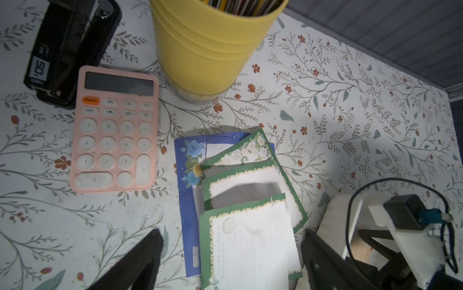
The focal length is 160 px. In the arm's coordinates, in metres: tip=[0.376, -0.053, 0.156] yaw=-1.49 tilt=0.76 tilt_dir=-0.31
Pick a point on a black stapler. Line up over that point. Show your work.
Black stapler: at (68, 47)
Where the gripper would land: (197, 207)
Offset right in the image: about -0.148 m
Offset up in the image: about 0.160 m
Image right, in the arm's axes = (cos(yaw), sin(yaw)) = (cos(-1.49), sin(-1.49)) = (0.081, -0.997)
Image up, in the arm's axes = (-sin(yaw), cos(yaw)) = (0.997, 0.081)
Move = offset right * image right + offset up * image up = -0.148 * (0.081, -0.997) + 0.160 * (0.997, 0.081) = (0.148, 0.161) m
New position = tip + move = (0.376, -0.053) + (0.148, 0.161) = (0.524, 0.108) m
Distance to move = sqrt(0.148^2 + 0.161^2) = 0.219 m
Lined up already (within 0.02 m)? 0.219 >= 0.02, so no
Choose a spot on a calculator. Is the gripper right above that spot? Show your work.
Calculator: at (114, 151)
Where the gripper would land: (197, 207)
Offset right in the image: about -0.100 m
Offset up in the image: about 0.064 m
Image right, in the arm's axes = (cos(yaw), sin(yaw)) = (cos(-1.49), sin(-1.49)) = (0.081, -0.997)
Image up, in the arm's axes = (-sin(yaw), cos(yaw)) = (0.997, 0.081)
Move = offset right * image right + offset up * image up = -0.100 * (0.081, -0.997) + 0.064 * (0.997, 0.081) = (0.056, 0.105) m
New position = tip + move = (0.376, -0.053) + (0.056, 0.105) = (0.432, 0.052) m
Distance to move = sqrt(0.056^2 + 0.105^2) = 0.119 m
Lined up (within 0.02 m)? 0.119 >= 0.02, so no
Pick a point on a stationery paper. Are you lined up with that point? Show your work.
Stationery paper: at (243, 231)
Where the gripper would land: (197, 207)
Offset right in the image: about 0.059 m
Offset up in the image: about -0.028 m
Image right, in the arm's axes = (cos(yaw), sin(yaw)) = (cos(-1.49), sin(-1.49)) = (0.081, -0.997)
Image up, in the arm's axes = (-sin(yaw), cos(yaw)) = (0.997, 0.081)
Move = offset right * image right + offset up * image up = 0.059 * (0.081, -0.997) + (-0.028) * (0.997, 0.081) = (-0.023, -0.061) m
New position = tip + move = (0.376, -0.053) + (-0.023, -0.061) = (0.353, -0.114) m
Distance to move = sqrt((-0.023)^2 + (-0.061)^2) = 0.065 m
Lined up (within 0.02 m)? 0.065 >= 0.02, so no
